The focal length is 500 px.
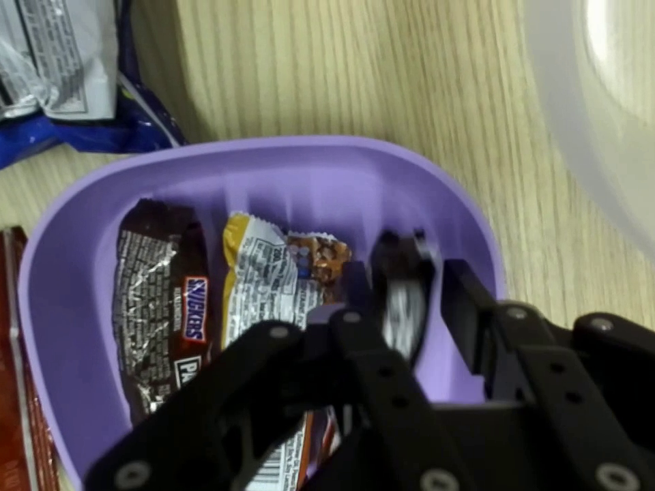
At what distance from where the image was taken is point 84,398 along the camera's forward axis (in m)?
0.213

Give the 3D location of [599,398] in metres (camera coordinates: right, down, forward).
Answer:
(0.047, 0.026, 0.088)

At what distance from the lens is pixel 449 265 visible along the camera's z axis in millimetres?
158

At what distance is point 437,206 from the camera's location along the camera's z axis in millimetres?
194

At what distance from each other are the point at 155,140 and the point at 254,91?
0.144ft

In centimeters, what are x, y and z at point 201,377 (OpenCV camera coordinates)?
(-2.6, 2.7, 10.2)

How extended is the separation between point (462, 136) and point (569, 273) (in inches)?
3.04

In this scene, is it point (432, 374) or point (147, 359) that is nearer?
point (147, 359)

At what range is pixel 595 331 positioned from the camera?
0.119m

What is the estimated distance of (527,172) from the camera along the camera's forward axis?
204mm

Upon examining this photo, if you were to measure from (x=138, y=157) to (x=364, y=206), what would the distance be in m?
0.089

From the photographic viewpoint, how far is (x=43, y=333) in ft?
0.633

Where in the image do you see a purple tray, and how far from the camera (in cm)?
(310,144), 16.9 cm

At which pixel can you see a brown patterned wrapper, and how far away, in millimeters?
(321, 256), 194 millimeters

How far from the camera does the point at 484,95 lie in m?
0.195

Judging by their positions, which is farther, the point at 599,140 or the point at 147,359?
the point at 147,359

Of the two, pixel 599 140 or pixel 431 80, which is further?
pixel 431 80

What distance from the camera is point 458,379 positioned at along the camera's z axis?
0.225 metres

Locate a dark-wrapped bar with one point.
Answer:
[404, 309]

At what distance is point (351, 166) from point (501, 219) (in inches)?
2.68
